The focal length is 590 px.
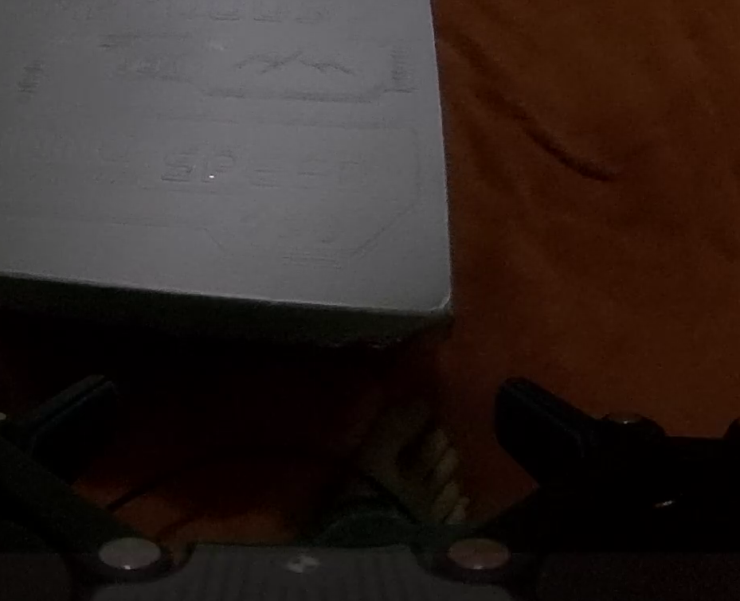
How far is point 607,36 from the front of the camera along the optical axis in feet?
1.73

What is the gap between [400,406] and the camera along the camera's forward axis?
0.38 metres

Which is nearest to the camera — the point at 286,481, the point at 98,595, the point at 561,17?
the point at 98,595

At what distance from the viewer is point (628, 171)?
0.47 metres

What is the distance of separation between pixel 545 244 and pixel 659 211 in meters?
0.12

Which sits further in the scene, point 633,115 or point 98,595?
point 633,115

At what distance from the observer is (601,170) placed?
18.31 inches

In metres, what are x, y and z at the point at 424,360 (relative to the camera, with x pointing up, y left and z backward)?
(-0.040, -0.037, -0.397)

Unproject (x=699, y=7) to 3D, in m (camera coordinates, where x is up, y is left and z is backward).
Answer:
(0.341, -0.411, -0.575)

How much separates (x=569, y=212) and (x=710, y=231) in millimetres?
148

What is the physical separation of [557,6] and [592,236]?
26.3 centimetres

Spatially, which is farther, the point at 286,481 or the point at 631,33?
the point at 631,33

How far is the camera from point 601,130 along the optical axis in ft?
1.57

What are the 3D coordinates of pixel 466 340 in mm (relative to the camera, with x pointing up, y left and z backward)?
(-28, -66, -405)

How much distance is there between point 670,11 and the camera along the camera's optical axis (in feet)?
1.84

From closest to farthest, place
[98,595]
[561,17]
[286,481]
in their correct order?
[98,595], [286,481], [561,17]

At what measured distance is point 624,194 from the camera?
1.514ft

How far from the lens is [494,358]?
1.323 ft

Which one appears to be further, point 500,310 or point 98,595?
point 500,310

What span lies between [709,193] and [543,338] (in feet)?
0.77

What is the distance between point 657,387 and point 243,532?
312mm

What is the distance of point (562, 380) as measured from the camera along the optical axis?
0.40 meters

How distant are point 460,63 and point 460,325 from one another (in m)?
0.24
